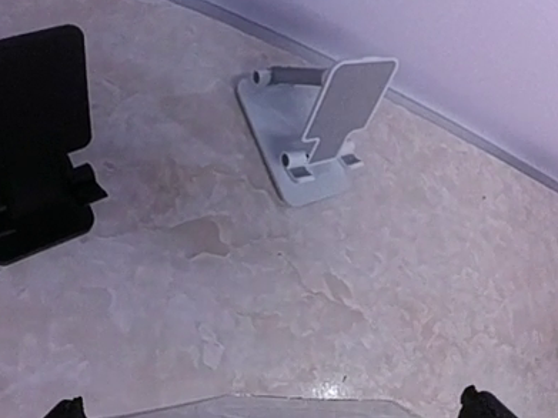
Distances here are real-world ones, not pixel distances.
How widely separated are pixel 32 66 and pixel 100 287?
0.480 feet

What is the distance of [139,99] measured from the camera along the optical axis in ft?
1.145

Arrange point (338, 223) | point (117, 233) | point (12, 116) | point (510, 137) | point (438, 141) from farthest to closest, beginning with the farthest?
point (510, 137) → point (438, 141) → point (338, 223) → point (117, 233) → point (12, 116)

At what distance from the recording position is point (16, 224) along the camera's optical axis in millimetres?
273

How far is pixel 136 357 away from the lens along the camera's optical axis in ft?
0.956

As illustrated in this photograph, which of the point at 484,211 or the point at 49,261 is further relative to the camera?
the point at 484,211

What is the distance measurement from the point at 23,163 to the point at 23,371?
0.122 m

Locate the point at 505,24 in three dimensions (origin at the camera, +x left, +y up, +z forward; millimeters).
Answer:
(-211, 167, 413)

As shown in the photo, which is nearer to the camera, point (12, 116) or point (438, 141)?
point (12, 116)

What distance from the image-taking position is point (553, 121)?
0.527 meters

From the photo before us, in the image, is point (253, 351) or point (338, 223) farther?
point (338, 223)

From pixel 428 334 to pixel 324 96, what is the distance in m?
0.225

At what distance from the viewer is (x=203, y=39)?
0.395 meters

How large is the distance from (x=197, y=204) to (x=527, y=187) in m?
0.418

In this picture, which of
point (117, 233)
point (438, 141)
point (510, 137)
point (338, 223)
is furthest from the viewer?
point (510, 137)

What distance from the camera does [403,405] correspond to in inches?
14.61

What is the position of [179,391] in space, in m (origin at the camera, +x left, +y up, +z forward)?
(0.061, -0.114, 0.295)

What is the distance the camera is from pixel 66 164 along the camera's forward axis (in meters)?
0.244

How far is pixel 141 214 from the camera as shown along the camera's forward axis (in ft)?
1.061

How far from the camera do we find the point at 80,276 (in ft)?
0.954

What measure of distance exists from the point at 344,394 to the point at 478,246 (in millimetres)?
220

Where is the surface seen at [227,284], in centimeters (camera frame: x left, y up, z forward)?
(3.4, -5.1, 33.7)

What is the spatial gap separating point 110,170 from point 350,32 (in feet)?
0.861
